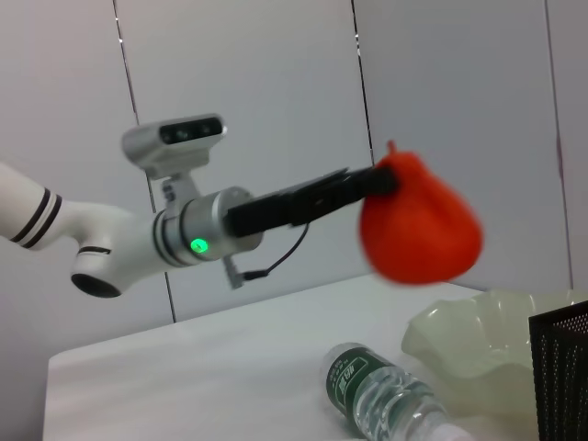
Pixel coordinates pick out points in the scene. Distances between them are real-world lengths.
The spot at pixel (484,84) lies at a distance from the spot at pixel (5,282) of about 29.2 inches.
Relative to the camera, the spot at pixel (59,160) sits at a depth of 33.3 inches.
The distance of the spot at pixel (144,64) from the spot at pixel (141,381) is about 19.1 inches.
